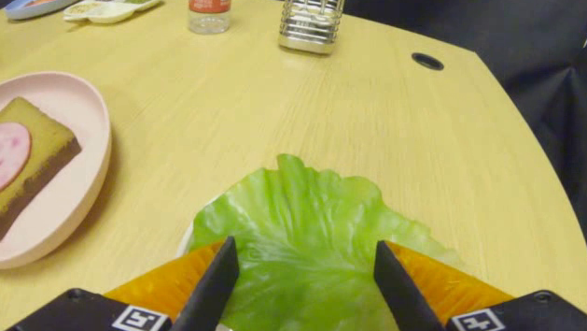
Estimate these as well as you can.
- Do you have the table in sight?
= yes
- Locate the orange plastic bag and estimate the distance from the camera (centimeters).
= not in frame
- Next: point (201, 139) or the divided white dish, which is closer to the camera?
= point (201, 139)
